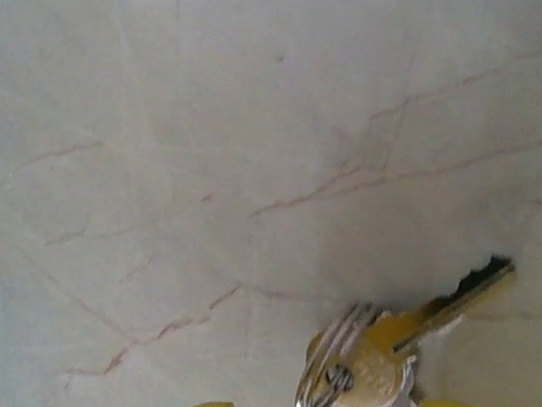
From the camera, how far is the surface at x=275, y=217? It's about 0.09 meters away.
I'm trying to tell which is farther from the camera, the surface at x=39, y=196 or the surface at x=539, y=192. The surface at x=39, y=196, by depth.
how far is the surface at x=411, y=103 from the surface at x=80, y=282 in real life My estimate is 0.08 meters.
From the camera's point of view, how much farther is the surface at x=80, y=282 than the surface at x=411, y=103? Around 0.05 meters deeper.
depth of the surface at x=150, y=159 Estimated at 0.10 meters.
